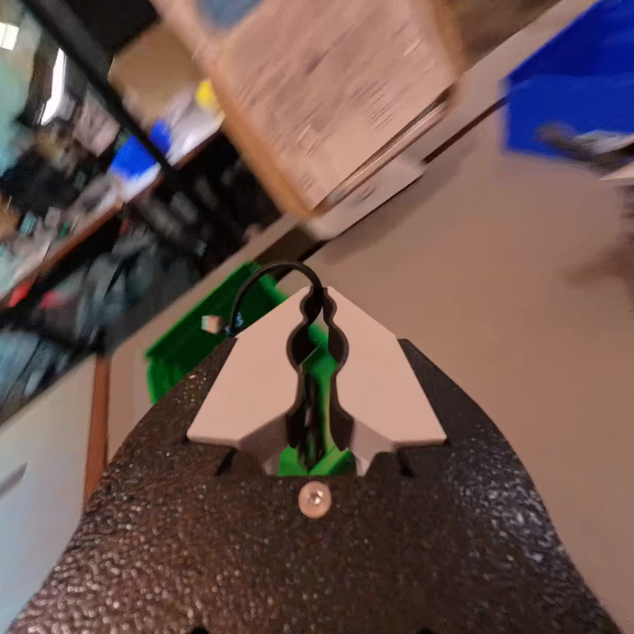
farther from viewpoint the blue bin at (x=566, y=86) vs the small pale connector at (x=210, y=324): the blue bin
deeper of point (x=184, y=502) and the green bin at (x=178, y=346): the green bin at (x=178, y=346)
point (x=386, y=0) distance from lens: 0.352 m
